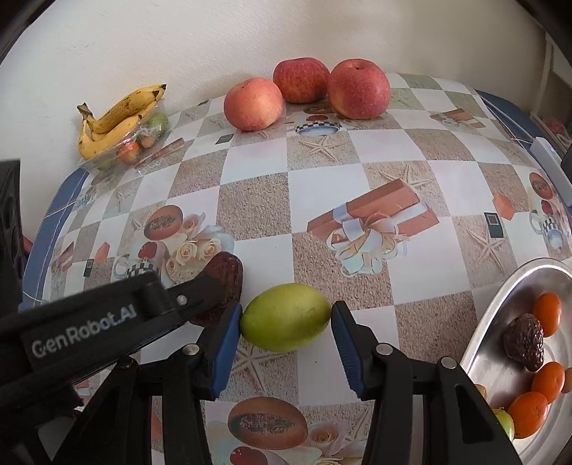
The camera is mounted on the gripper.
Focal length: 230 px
How far into the scene is the surface at (175, 312), counting from the camera? Roughly is fine.
Answer: 92 millimetres.
How far into the scene is the surface at (326, 377), counting from the camera? Roughly is fine.
Answer: 115 millimetres.
How far into the scene is the surface at (255, 201), counting from the camera? Roughly is fine.
Answer: 188 millimetres.
How far into the scene is the surface at (459, 222), counting from the camera? Roughly is fine.
Answer: 142 millimetres.
